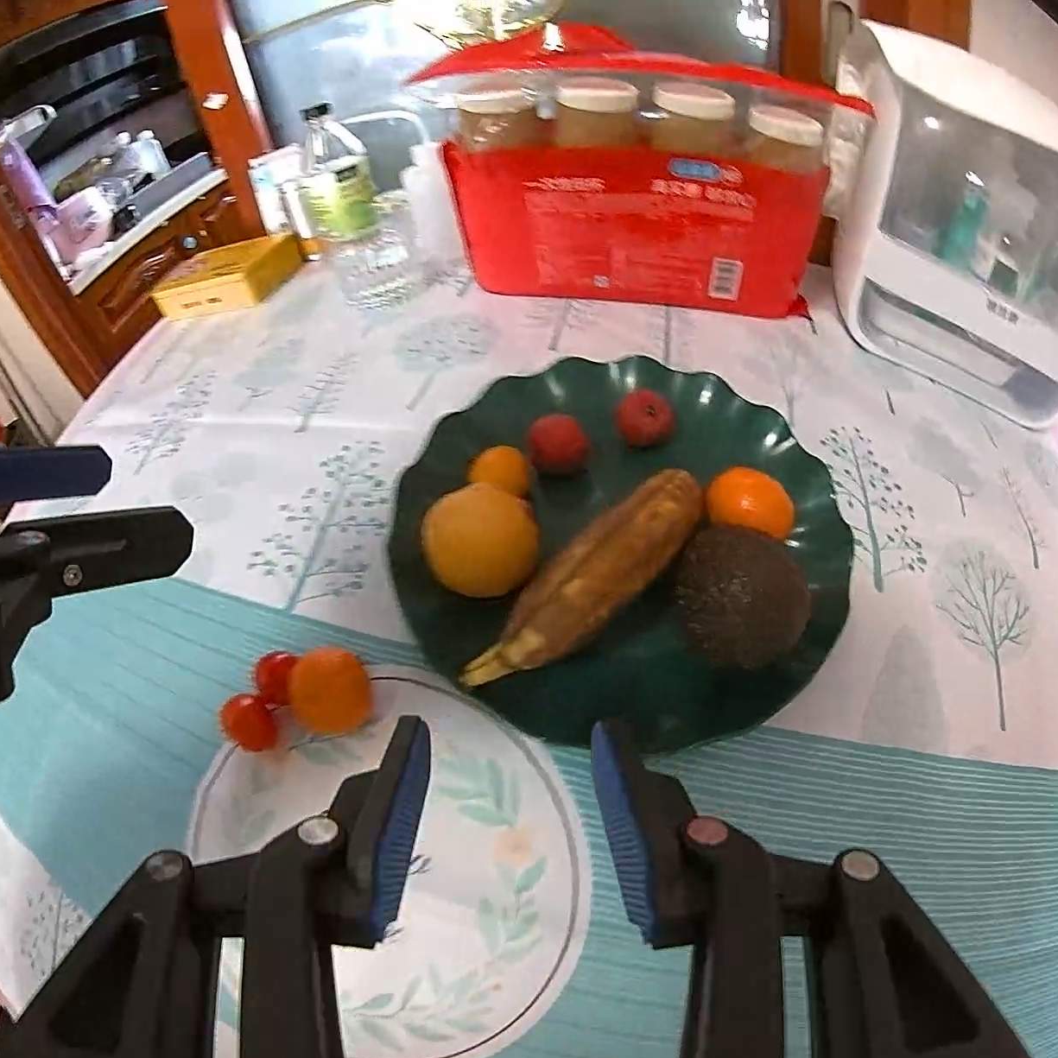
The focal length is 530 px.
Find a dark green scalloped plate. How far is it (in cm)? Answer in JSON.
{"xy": [681, 707], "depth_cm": 21.7}
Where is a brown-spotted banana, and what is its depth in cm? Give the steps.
Pixel: (604, 569)
Edges: (555, 557), (613, 617)
Apparent size = sqrt((613 - 555)^2 + (617 - 557)^2) = 83 px
True size: about 3.1 cm
Distance = focal length * true size / apparent size = 530 * 3.1 / 83 = 19.8 cm
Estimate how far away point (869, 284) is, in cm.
28.8
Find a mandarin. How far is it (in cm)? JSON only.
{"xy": [329, 692], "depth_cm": 22.2}
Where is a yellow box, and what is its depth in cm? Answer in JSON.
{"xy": [228, 280], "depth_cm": 44.3}
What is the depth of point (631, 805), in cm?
8.6
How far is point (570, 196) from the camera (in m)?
0.30
